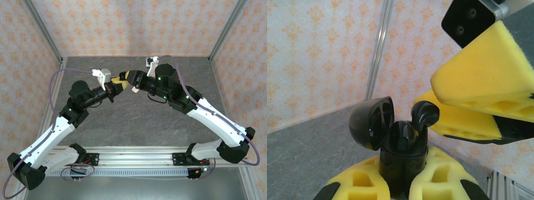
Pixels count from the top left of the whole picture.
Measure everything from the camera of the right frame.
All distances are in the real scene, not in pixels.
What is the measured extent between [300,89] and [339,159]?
0.30 meters

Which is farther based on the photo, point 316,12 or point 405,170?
point 316,12

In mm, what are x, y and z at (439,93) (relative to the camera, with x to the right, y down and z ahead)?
(19, -3, 76)

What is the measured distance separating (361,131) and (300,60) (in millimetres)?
617

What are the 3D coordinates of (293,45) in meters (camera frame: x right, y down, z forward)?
(-0.341, -0.178, 0.528)

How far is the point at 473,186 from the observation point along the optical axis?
0.06 metres

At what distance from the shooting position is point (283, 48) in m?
0.51

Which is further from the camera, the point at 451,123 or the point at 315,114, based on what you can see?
the point at 315,114

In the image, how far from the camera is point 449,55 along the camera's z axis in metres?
0.70

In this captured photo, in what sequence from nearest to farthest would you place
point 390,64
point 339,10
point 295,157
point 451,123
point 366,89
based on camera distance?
1. point 451,123
2. point 295,157
3. point 339,10
4. point 390,64
5. point 366,89

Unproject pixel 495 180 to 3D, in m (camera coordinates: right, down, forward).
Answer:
(0.389, 0.323, 0.649)

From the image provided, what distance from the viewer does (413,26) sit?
29.72 inches

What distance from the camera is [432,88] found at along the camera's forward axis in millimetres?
80

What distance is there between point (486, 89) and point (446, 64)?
21 mm

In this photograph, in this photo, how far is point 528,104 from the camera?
67 mm

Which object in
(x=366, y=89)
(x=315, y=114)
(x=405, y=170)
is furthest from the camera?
(x=366, y=89)

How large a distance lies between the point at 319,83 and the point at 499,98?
0.71m

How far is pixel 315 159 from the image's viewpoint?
522 millimetres

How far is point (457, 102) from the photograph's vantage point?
7.3 centimetres

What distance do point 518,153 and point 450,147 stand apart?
10.68 inches

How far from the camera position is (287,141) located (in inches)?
21.80

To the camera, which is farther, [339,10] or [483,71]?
[339,10]

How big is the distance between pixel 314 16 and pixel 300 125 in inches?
15.94
